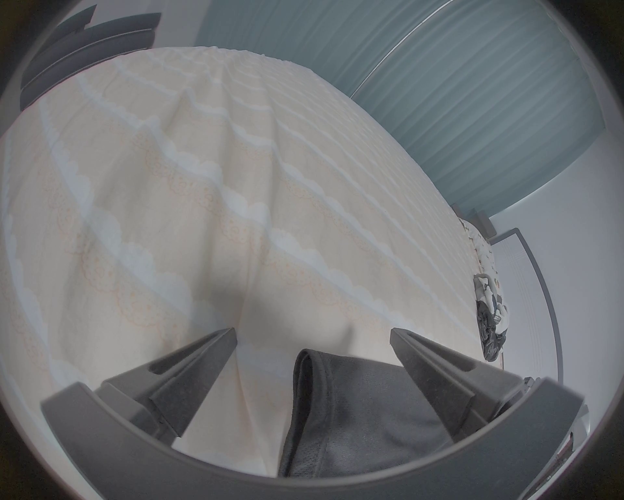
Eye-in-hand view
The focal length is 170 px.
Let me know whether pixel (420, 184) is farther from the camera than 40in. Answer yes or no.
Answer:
no
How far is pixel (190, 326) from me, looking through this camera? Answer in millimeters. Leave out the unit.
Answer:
71
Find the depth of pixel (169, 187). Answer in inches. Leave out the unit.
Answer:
3.6
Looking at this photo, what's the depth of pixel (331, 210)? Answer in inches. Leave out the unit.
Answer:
6.9
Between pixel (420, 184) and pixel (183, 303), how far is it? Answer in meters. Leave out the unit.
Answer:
0.761
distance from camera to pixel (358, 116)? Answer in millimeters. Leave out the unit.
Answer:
540
